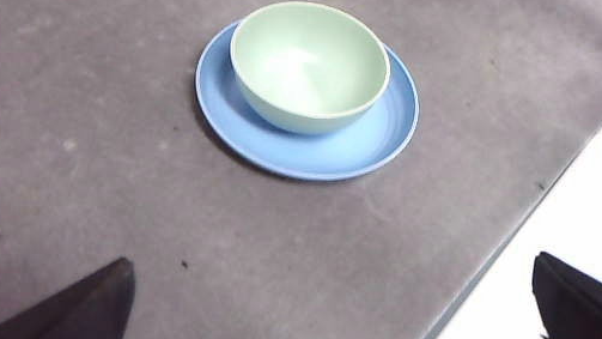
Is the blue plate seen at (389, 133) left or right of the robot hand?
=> right
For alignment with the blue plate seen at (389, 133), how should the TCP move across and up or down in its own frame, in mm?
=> right: 47, then down: 94
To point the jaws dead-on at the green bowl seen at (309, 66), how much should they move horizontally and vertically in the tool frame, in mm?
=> left: 26, then down: 44
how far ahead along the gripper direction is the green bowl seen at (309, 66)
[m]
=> 0.404
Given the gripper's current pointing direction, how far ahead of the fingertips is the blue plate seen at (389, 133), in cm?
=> 35.1
